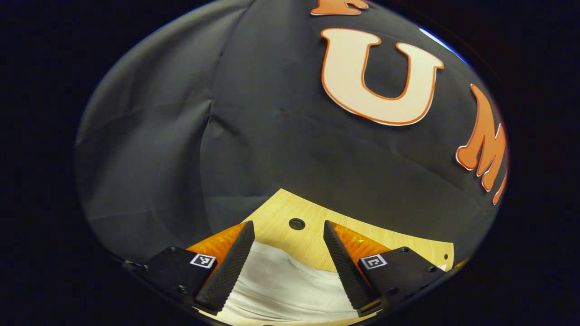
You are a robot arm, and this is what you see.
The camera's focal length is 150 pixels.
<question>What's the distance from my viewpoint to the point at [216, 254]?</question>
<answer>~78 mm.</answer>
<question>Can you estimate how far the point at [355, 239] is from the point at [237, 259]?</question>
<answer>~100 mm.</answer>
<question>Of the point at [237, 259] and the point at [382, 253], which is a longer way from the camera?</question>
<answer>The point at [237, 259].</answer>
